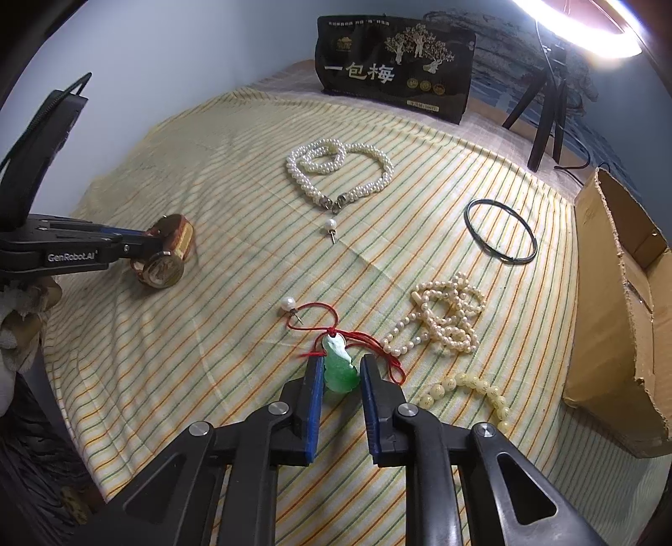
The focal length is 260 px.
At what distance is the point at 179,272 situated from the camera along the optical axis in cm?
15.6

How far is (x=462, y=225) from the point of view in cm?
17.4

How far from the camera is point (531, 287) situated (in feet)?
0.479

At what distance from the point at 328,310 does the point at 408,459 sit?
0.309 feet

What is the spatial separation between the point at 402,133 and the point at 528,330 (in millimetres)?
231

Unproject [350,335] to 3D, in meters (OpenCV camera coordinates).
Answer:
(0.006, 0.023, 0.136)

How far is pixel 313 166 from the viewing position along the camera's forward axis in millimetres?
208

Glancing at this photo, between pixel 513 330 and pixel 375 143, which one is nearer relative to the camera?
pixel 513 330

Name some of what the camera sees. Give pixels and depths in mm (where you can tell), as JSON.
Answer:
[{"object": "black printed package", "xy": [395, 67]}, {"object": "pearl stud", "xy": [331, 224], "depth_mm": 170}, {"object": "yellow bead bracelet", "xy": [470, 390]}, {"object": "bright ring lamp", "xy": [588, 25]}, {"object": "tangled small-pearl strand", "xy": [444, 318]}, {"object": "red cord", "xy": [318, 308]}]

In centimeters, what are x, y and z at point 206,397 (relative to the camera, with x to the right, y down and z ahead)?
(-7.3, 5.9, 12.1)

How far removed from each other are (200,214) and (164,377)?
0.134 meters

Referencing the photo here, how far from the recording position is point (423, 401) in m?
0.116

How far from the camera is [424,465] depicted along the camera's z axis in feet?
0.169

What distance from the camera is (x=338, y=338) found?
0.130 meters

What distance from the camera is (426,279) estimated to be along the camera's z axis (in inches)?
5.97

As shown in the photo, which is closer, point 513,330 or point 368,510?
point 368,510

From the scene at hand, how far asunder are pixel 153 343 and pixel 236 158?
0.194m
